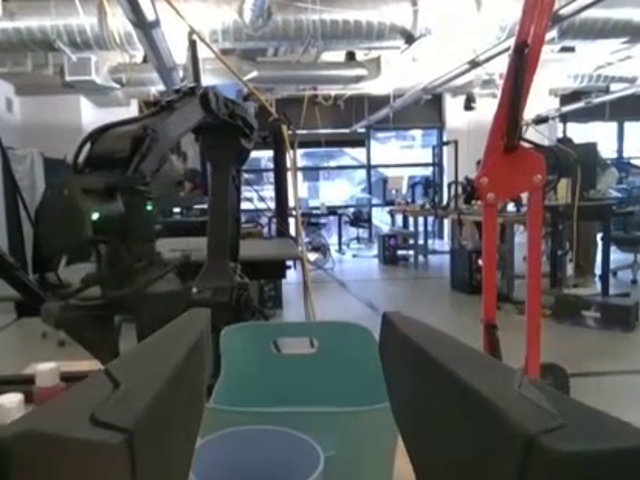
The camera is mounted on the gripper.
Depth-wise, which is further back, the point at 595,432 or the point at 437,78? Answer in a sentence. Of the point at 595,432 and the point at 437,78, the one farther from the camera is the point at 437,78.
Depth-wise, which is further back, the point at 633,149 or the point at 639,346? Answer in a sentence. Of the point at 633,149 and the point at 639,346, the one farther from the camera is the point at 633,149.
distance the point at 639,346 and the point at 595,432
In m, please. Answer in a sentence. The distance of the point at 639,346 from the point at 595,432 is about 4.20 m.
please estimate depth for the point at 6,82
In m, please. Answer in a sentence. Measured from the camera, the point at 6,82 is 4.98 m away.
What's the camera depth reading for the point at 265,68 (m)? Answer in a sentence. In this image, the depth of the point at 265,68 is roughly 5.17 m.
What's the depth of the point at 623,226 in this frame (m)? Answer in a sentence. In camera coordinates, the point at 623,226 has a depth of 5.06 m.
